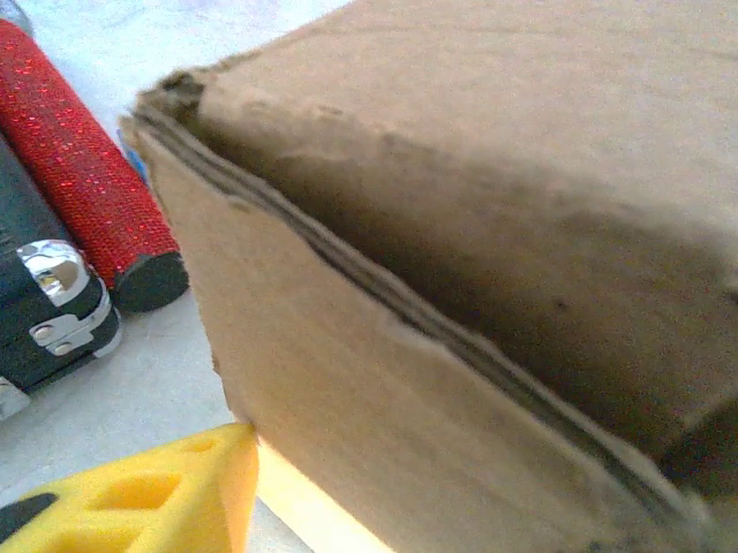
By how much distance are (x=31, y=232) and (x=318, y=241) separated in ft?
0.45

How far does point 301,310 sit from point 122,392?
0.16 meters

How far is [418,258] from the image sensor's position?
0.05 metres

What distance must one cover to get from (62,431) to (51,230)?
79mm

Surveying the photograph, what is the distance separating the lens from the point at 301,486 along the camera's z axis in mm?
103

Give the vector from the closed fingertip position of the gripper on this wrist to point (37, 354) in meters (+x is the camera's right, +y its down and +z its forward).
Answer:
(-0.111, -0.009, 0.060)

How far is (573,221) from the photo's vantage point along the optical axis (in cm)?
4.2

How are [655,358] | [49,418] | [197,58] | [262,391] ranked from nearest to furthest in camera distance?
[655,358] < [262,391] < [49,418] < [197,58]

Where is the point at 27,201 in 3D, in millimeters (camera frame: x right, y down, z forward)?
(-113, -26, 151)

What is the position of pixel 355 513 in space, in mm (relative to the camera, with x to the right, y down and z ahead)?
(-1, 47, 90)

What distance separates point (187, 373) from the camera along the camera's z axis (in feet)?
0.62

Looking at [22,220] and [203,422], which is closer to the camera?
[22,220]

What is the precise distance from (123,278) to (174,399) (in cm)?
5.3

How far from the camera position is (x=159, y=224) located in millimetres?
190

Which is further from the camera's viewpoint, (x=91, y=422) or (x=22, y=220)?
(x=91, y=422)

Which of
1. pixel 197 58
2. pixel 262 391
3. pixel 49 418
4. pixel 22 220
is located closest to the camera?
pixel 262 391

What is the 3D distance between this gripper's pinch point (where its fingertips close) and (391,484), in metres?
0.02

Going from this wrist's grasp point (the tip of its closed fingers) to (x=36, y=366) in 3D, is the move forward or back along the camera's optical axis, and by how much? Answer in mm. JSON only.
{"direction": "forward", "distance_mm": 64}

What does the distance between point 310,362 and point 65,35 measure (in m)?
0.36

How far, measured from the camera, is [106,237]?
0.18 meters

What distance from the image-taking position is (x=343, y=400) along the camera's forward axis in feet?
0.21

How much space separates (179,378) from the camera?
18.9 cm

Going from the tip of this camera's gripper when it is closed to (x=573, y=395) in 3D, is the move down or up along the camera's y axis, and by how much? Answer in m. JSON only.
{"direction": "up", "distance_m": 0.022}

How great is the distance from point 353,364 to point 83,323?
0.453 feet

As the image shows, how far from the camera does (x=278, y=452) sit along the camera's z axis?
0.10m

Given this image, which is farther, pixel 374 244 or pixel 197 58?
pixel 197 58

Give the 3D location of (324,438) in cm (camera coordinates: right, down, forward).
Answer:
(-0.6, 2.7, 7.7)
